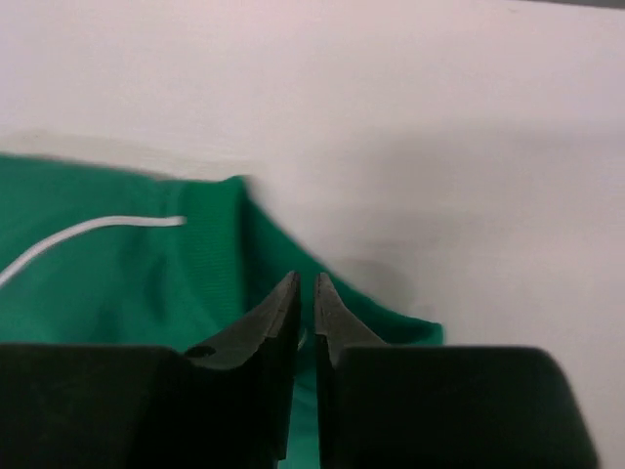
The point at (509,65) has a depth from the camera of 22.5cm.
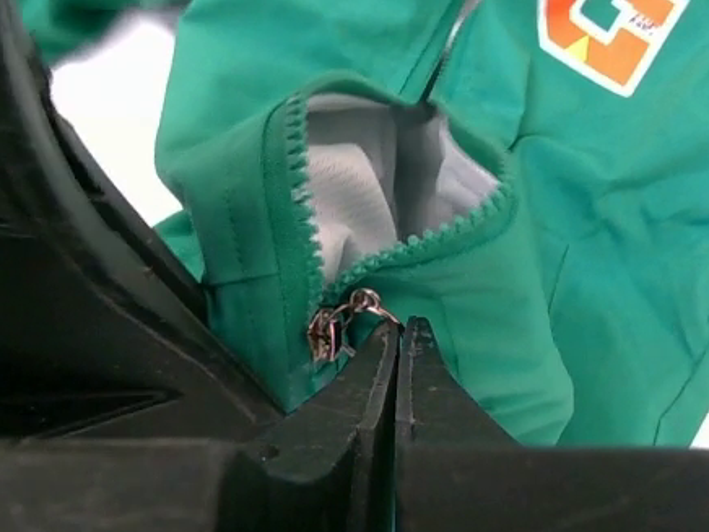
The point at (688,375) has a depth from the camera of 26.2cm.
